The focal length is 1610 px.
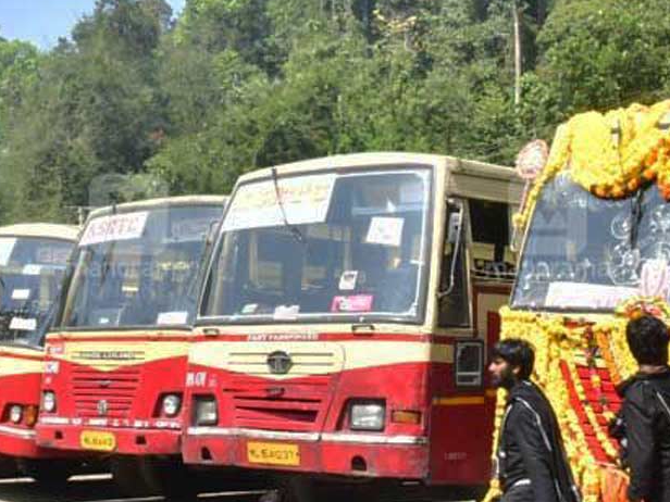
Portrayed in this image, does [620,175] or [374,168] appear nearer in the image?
[620,175]

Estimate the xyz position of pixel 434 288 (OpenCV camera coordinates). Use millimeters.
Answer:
(668, 252, 10804)

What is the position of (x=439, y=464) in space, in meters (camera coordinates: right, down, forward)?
(0.70, 1.42, 10.74)

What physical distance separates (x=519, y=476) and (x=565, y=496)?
0.24m

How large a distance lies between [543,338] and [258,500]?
684cm

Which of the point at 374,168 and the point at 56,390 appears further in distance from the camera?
the point at 56,390

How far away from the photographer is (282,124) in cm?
4795

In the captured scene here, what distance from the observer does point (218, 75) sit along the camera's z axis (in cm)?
7644

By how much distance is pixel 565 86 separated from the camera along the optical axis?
35.8 m

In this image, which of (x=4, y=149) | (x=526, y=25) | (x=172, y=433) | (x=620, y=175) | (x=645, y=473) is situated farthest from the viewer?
(x=4, y=149)

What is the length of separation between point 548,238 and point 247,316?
282cm

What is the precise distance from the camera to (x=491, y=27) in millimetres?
60399

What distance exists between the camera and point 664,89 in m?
35.7

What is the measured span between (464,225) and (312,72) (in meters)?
40.4

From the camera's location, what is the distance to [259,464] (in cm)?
1115

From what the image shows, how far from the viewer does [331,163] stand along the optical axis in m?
11.6

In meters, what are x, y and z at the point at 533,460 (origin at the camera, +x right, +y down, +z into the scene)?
(0.92, 0.97, 7.45)

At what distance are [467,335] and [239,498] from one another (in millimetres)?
5261

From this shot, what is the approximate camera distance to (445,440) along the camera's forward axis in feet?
35.4

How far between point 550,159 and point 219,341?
3.14m

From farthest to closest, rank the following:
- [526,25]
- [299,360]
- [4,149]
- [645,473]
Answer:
[4,149] > [526,25] > [299,360] > [645,473]

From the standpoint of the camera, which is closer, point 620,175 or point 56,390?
point 620,175

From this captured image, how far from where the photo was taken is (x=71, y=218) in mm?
54949
